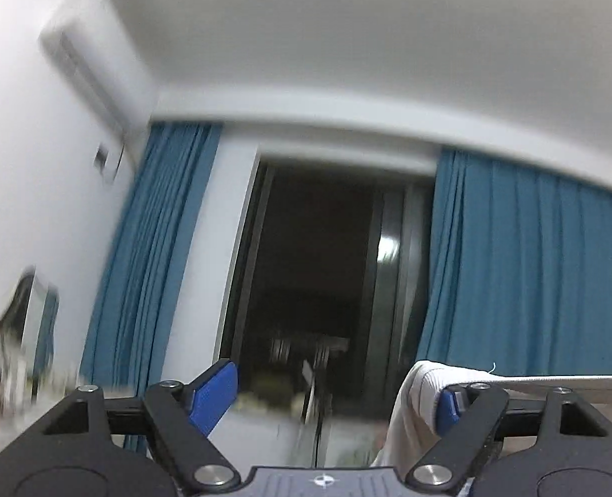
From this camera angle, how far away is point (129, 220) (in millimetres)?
1900

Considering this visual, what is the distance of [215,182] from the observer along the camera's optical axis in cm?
209.9

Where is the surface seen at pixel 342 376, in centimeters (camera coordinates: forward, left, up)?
(185.2, -18.8, -66.2)

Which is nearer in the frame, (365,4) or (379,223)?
(365,4)

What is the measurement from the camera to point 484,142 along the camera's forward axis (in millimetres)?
1850

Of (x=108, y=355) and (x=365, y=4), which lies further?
(x=108, y=355)

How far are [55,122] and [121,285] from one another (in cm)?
90.6

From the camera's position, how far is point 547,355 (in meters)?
1.600

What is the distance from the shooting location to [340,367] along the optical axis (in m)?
1.866

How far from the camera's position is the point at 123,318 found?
1.746m

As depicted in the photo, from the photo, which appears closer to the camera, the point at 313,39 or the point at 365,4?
the point at 365,4

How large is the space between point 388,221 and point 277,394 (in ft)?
3.691

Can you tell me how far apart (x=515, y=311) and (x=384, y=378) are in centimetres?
77.6

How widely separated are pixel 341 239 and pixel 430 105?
918 millimetres

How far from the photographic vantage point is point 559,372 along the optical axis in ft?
5.160

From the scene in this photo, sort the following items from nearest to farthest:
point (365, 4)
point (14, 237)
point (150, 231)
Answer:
point (14, 237) < point (365, 4) < point (150, 231)

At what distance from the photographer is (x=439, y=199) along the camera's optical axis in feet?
6.270

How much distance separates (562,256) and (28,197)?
262.3 cm

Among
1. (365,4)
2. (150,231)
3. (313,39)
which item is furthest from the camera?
(150,231)

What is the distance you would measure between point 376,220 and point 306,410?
1115 mm

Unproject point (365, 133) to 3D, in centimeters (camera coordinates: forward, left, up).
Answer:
(195.8, -31.6, 63.1)

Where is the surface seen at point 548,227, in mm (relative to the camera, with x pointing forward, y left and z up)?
(1798, -1369, 145)

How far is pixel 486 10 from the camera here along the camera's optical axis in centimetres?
122.7
